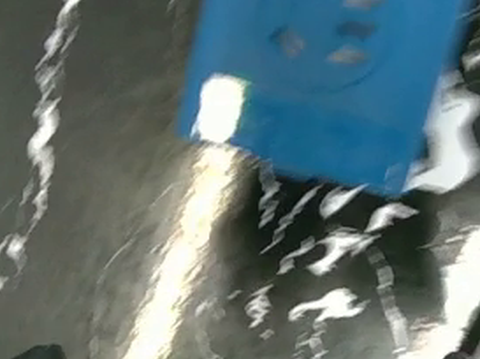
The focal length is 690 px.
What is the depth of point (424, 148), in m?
0.217
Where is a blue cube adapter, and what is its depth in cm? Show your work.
Position in the image: (331, 29)
Opposite edges: (203, 8), (441, 71)
Span in pixels = √((441 − 203)² + (71 − 8)²) = 246 px
Physical span ≈ 5.7 cm
Distance from the camera = focal length × physical span ÷ span in pixels = 690 × 5.7 ÷ 246 = 16.0 cm
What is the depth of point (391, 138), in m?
0.160
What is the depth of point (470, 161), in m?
0.216
